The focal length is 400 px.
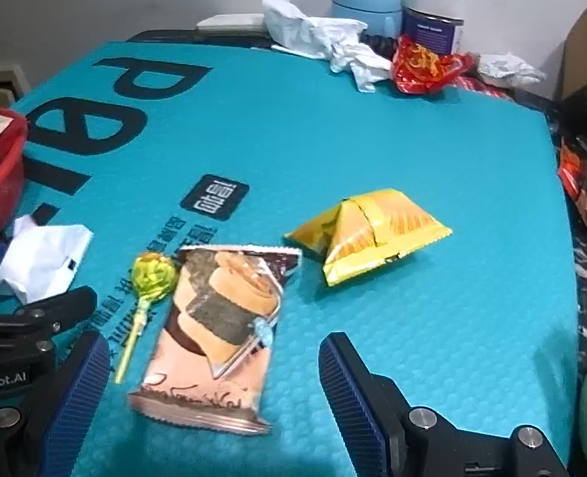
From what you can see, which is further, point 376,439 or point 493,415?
point 493,415

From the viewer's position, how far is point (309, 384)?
0.610 feet

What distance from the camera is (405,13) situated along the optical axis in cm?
37.8

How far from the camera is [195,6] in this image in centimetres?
50.1

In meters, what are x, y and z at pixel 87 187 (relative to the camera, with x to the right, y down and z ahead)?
(-0.160, -0.040, 0.278)

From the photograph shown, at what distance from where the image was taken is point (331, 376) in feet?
0.359

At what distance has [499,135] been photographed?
31.8cm

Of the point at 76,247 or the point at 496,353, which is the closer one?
the point at 496,353

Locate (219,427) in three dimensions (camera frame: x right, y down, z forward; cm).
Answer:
(-3.0, 8.6, 16.3)

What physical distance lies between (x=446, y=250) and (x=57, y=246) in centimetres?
24.7

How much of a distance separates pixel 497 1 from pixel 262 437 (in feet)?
1.615

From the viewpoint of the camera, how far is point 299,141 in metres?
0.311

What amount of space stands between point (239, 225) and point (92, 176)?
0.137m

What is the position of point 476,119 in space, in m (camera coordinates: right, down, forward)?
(0.178, -0.109, 0.335)

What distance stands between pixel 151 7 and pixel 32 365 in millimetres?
590

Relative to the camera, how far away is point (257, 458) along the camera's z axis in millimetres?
161

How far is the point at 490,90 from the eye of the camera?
379 millimetres

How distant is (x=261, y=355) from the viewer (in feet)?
0.574

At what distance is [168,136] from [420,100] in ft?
0.784

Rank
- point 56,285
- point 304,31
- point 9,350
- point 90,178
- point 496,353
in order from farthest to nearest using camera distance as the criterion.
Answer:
1. point 304,31
2. point 90,178
3. point 56,285
4. point 496,353
5. point 9,350

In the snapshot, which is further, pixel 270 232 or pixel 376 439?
pixel 270 232

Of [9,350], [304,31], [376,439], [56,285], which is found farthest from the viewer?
[304,31]

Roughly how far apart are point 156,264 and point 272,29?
0.334 meters
